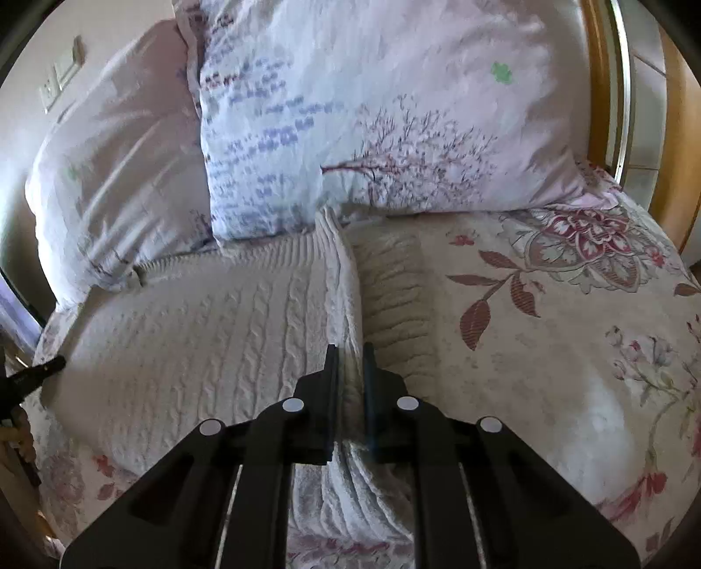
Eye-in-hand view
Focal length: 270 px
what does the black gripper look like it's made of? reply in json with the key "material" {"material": "plastic"}
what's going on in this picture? a black two-fingered gripper is holding up part of a beige cable-knit garment on a floral bed, with another gripper at the left edge and two pillows behind.
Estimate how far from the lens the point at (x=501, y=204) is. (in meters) 0.206
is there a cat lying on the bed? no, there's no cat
